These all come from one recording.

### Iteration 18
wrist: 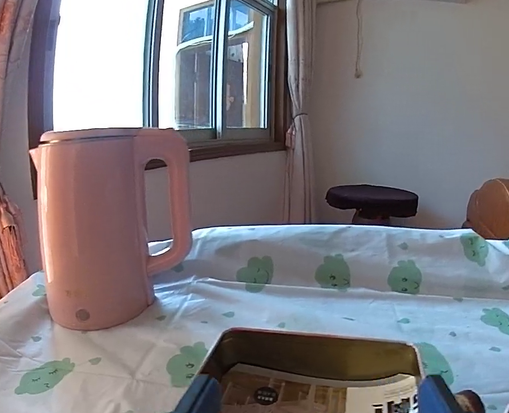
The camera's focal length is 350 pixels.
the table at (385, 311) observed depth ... 1 foot.
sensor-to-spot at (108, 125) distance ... 4 feet.
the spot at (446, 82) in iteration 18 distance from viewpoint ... 7 feet.
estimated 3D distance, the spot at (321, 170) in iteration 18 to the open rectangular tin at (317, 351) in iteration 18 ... 8 feet.

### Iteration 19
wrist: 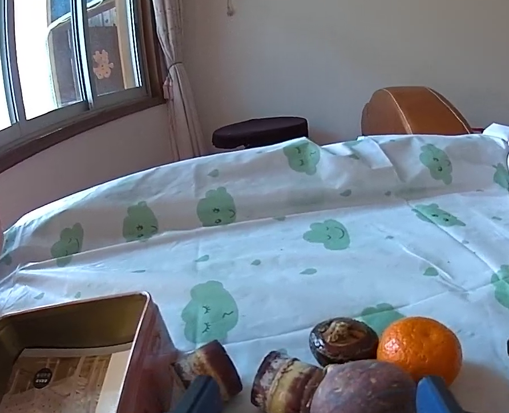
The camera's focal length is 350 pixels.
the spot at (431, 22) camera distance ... 6 feet.
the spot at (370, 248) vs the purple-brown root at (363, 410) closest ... The purple-brown root at (363, 410).
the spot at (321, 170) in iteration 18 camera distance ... 9 feet.

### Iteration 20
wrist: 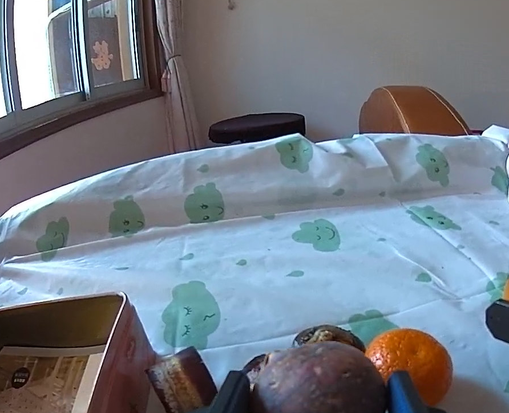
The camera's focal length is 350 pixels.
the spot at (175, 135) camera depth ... 8 feet.
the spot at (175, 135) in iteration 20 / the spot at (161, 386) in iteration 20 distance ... 8 feet.

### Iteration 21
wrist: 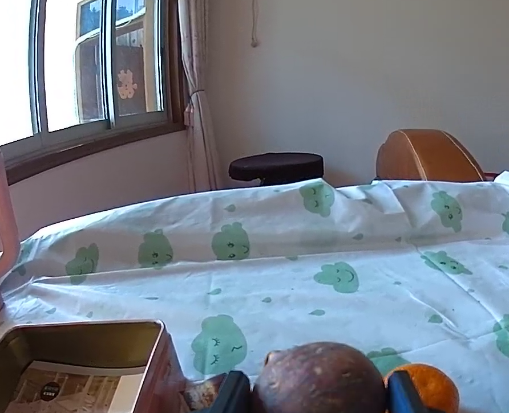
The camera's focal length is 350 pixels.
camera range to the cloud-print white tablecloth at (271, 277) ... 1 foot.

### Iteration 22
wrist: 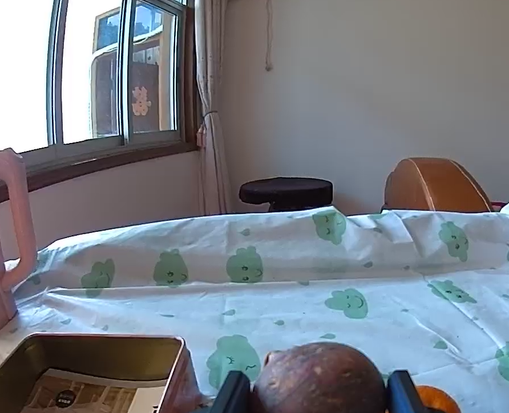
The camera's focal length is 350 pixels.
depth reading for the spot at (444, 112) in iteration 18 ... 7 feet.
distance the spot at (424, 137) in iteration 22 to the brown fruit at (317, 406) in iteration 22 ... 8 feet.
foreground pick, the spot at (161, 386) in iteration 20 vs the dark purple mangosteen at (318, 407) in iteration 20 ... The dark purple mangosteen at (318, 407) in iteration 20.
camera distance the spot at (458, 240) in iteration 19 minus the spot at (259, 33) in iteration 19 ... -7 feet.
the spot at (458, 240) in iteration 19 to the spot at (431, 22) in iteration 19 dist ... 8 feet.
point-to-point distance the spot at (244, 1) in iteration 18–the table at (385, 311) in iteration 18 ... 7 feet.
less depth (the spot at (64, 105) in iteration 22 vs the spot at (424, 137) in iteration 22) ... The spot at (64, 105) in iteration 22.
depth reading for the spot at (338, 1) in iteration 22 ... 7 feet.
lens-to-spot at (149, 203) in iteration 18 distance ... 5 feet.
